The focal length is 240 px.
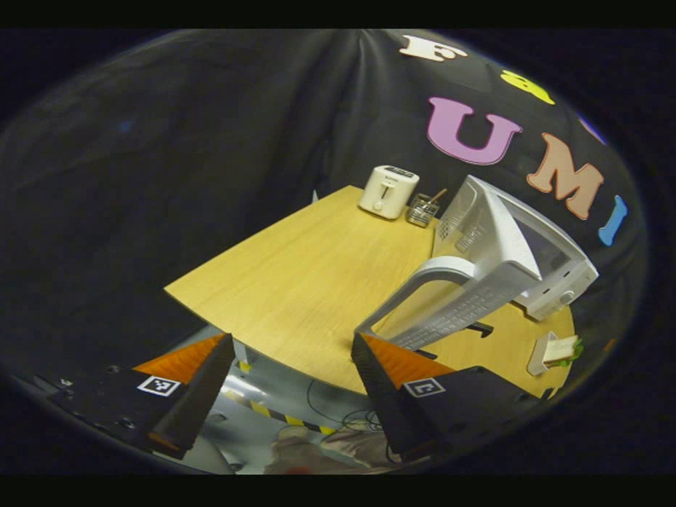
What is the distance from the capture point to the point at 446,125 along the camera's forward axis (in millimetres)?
614

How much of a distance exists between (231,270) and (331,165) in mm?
677

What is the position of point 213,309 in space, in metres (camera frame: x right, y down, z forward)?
(-0.152, 0.080, 0.249)

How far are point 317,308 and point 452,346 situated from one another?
0.25 m

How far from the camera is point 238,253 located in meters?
0.34

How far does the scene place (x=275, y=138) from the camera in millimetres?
540

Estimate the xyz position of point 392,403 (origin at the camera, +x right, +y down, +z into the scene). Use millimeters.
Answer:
(26, 69, 75)

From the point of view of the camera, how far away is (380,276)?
41.4cm

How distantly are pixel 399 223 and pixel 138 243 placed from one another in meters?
0.66

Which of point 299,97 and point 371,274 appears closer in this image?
point 371,274

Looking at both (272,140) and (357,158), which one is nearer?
(272,140)

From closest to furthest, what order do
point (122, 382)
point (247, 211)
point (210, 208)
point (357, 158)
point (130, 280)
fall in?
1. point (122, 382)
2. point (130, 280)
3. point (210, 208)
4. point (247, 211)
5. point (357, 158)

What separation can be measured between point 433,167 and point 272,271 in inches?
27.32

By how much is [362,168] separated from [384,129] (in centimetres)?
19.2

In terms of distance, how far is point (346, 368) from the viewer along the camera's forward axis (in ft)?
0.82

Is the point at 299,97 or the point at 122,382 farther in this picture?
the point at 299,97

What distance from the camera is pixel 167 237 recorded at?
16.46 inches

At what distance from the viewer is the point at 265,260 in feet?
1.14

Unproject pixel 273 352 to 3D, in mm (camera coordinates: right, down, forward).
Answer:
(-69, 129, 235)

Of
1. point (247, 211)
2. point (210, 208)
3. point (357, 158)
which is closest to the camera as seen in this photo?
point (210, 208)

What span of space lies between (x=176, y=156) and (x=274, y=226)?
0.852 ft

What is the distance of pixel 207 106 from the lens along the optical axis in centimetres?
31.6

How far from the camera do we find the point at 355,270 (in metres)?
0.40
